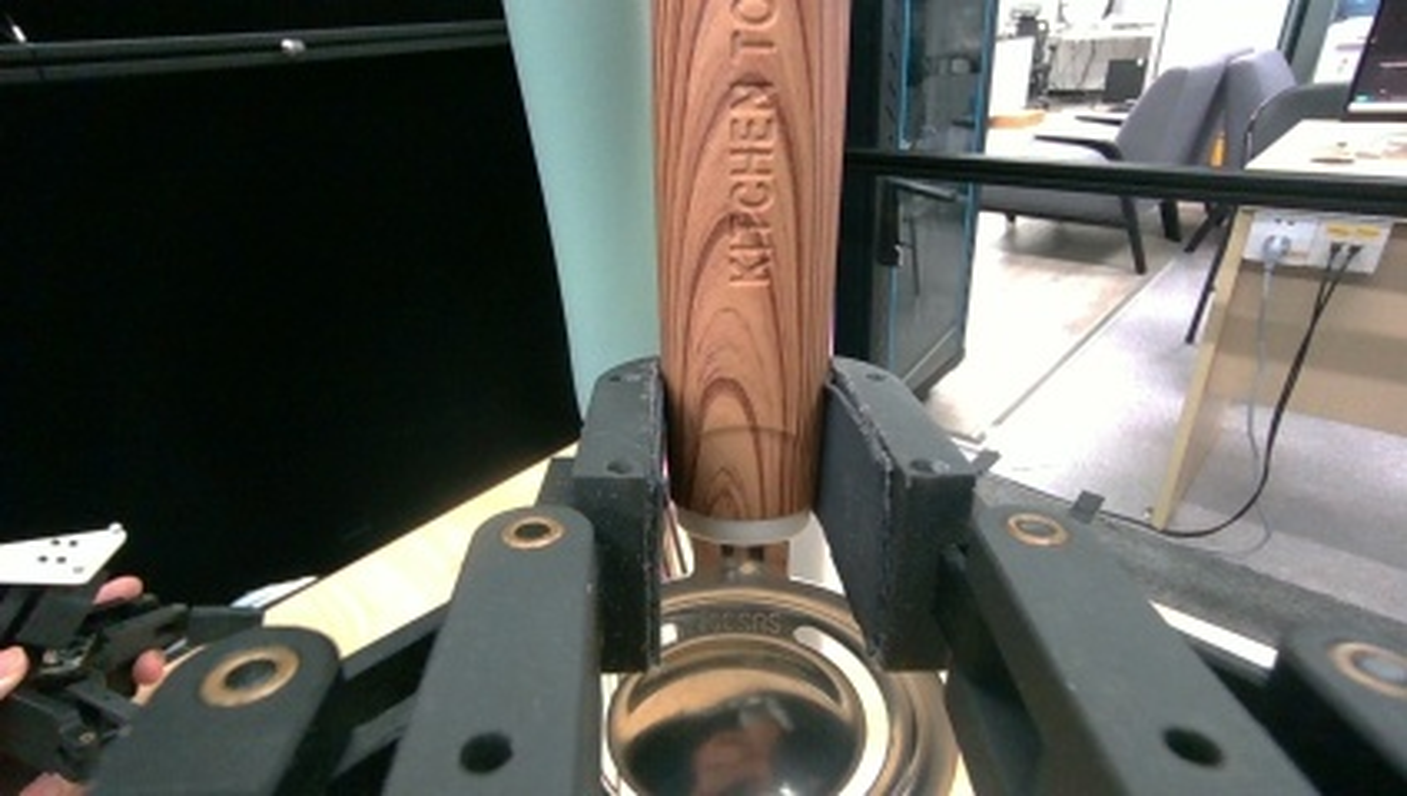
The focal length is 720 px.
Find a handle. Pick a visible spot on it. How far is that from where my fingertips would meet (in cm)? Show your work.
Where the fingertips would meet: pixel (758, 440), depth ≈ 11.2 cm
Handle: pixel (748, 54), depth ≈ 8.3 cm
Ahead = object depth - fingertip depth = 8.3 - 11.2 = -2.9 cm
Right of the fingertips ≈ -0.3 cm
Down from the fingertips ≈ -4.6 cm
Straight-line distance = √(ahead² + right² + down²) = √((-2.9)² + (-0.3)² + (-4.6)²) = 5.4 cm
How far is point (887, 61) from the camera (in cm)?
131.7
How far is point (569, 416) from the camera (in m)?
1.532
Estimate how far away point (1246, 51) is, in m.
2.690
